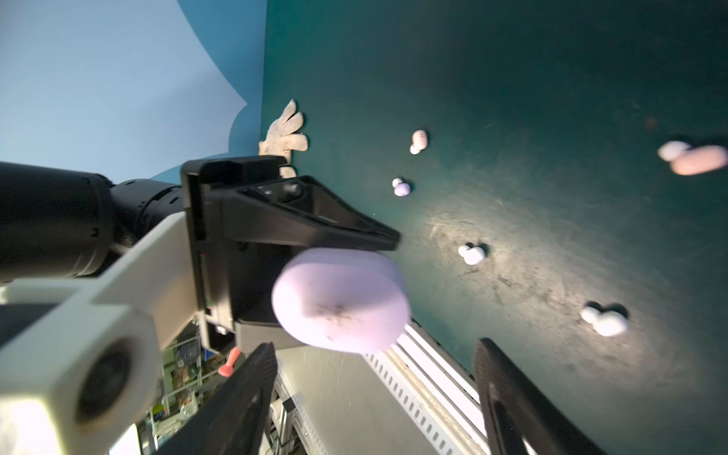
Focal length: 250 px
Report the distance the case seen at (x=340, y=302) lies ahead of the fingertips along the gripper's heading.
13 millimetres
